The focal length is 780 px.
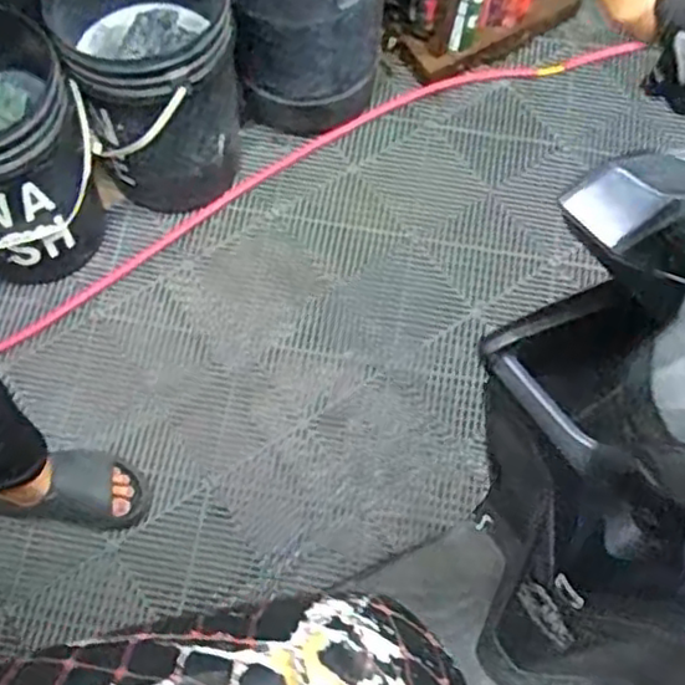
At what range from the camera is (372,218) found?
1.603 metres

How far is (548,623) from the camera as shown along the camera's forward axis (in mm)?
845

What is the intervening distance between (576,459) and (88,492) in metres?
0.851

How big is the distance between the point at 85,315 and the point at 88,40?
18.80 inches

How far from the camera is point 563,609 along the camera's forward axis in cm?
80.9

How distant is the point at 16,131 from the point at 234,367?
0.528m

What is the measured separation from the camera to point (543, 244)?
1.569 meters

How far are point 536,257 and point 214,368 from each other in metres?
0.658

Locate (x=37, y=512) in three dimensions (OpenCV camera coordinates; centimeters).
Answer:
(-52.2, 29.1, 128.5)

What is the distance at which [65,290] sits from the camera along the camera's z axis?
1.485 metres

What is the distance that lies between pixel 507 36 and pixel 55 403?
1.211 metres

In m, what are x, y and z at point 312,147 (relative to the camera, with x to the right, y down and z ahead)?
(-0.063, -0.392, 1.651)

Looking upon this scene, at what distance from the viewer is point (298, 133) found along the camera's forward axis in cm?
164.0

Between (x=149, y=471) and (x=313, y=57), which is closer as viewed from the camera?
(x=149, y=471)

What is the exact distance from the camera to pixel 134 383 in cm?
141.7

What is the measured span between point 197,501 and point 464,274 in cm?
67.6

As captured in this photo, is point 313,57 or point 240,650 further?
point 313,57

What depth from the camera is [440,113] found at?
169.0 cm

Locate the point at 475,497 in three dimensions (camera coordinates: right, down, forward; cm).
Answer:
(23.2, 27.3, 134.7)

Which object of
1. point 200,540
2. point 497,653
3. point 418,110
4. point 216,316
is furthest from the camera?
point 418,110

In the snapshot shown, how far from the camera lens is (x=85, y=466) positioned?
1293 mm

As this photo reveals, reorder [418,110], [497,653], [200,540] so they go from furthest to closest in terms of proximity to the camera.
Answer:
1. [418,110]
2. [200,540]
3. [497,653]

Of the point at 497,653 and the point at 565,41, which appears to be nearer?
the point at 497,653
